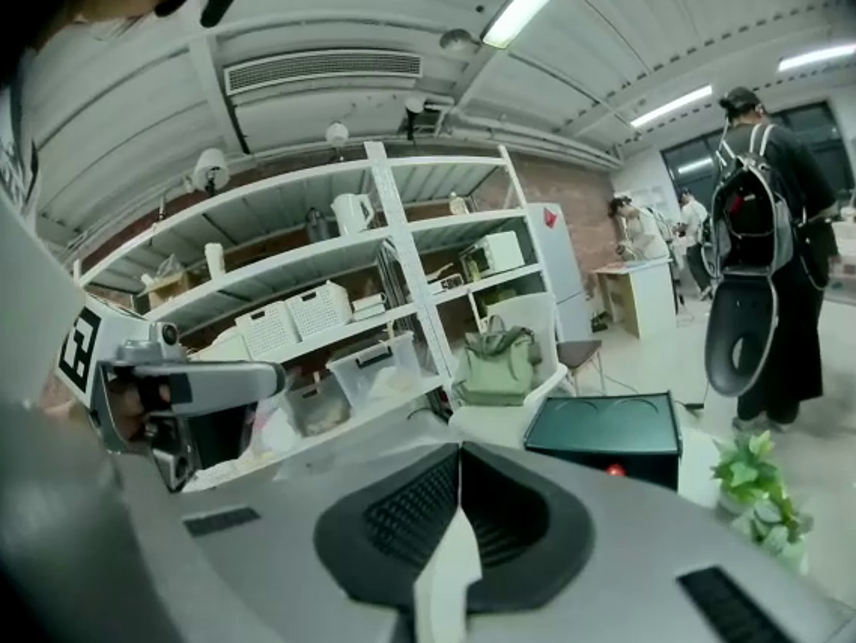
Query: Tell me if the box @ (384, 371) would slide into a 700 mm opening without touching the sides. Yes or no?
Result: yes
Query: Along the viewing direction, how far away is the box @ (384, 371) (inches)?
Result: about 41.1 in
